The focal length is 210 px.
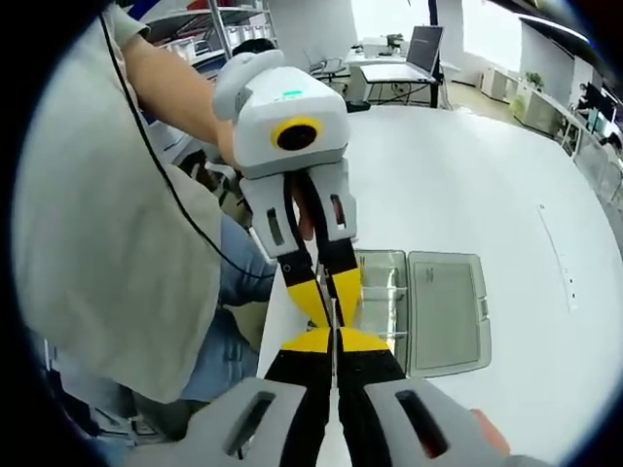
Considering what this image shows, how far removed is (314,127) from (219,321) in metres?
0.37

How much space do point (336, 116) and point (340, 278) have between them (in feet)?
0.34

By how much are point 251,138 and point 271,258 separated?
8.0cm

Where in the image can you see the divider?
(336,316)

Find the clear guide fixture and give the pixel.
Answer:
(438, 312)

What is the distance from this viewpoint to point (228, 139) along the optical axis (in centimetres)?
15.9

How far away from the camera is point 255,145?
4.04 inches

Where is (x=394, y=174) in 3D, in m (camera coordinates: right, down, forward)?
(0.143, -0.132, 0.406)

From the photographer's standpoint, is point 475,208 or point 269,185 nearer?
point 269,185

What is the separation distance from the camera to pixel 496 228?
0.29 meters

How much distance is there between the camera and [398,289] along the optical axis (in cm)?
22.7

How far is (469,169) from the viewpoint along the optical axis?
1.267ft

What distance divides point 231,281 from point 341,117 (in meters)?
0.36

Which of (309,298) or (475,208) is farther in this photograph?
(475,208)

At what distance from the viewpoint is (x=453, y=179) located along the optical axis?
1.232ft

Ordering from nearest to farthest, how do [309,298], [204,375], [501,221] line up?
1. [309,298]
2. [204,375]
3. [501,221]

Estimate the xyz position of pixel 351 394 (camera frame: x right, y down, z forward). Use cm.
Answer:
(0.9, 5.5, 5.6)

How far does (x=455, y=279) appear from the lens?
244 millimetres

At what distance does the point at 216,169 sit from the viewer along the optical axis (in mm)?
894
